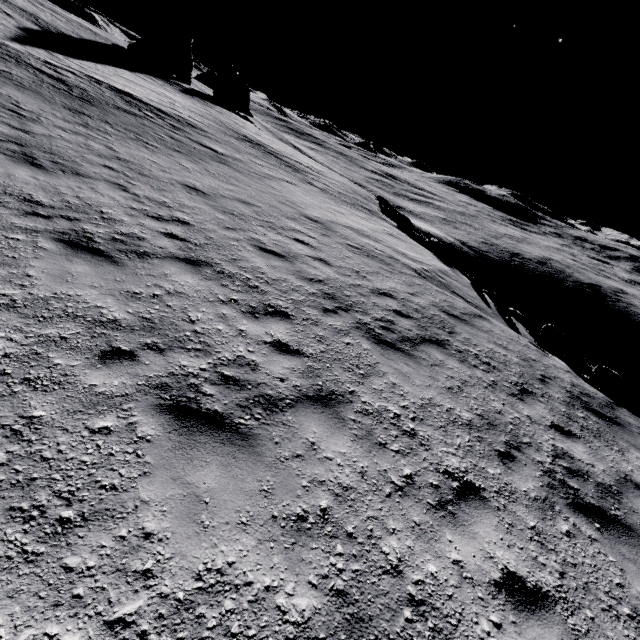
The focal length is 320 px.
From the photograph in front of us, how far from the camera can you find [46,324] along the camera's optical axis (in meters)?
3.98

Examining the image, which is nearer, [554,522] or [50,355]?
[50,355]

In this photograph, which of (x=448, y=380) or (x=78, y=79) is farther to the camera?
(x=78, y=79)

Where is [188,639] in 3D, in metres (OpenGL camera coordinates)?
(-0.91, -2.21, -2.21)

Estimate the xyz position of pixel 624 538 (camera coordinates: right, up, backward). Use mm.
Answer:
(4319, -3099, -4539)

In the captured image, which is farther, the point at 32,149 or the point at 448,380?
the point at 32,149

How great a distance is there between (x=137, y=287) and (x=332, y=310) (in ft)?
12.4

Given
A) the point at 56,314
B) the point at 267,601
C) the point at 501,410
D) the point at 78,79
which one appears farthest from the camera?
the point at 78,79

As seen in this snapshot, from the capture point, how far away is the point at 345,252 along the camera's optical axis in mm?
11117

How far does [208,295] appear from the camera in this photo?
5.81 m

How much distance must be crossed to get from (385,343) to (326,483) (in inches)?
145

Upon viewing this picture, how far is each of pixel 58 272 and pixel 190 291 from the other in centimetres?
187

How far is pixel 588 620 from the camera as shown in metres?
3.36

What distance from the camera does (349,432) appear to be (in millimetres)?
4312

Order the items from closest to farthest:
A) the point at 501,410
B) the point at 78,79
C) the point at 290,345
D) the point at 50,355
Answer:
1. the point at 50,355
2. the point at 290,345
3. the point at 501,410
4. the point at 78,79

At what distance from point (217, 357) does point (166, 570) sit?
8.36 feet

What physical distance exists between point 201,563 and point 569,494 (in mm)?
5345

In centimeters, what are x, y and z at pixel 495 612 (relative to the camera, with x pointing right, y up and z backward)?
(169, -282, -309)

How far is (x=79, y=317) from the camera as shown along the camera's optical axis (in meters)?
4.27

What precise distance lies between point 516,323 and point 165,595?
54.6ft

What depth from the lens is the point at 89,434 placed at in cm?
309

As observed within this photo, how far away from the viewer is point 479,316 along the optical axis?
10.6 meters

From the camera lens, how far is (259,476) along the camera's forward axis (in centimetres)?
336
